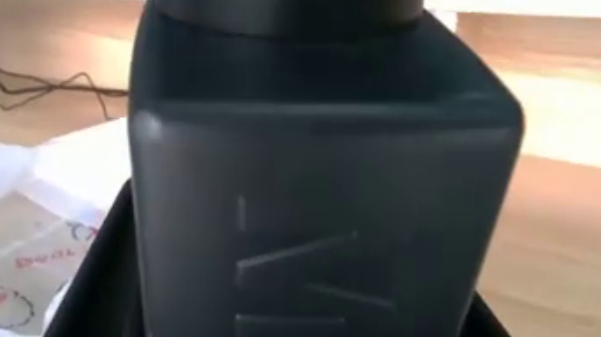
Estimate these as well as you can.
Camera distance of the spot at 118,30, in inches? Close to 28.9in.
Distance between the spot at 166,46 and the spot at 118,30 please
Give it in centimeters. approx 73.0cm
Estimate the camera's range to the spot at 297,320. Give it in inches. Its depth is about 2.5in.
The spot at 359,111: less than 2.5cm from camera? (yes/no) No
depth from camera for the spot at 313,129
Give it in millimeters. Around 54mm.
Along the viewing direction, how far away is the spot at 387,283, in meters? Roughly 0.063m.
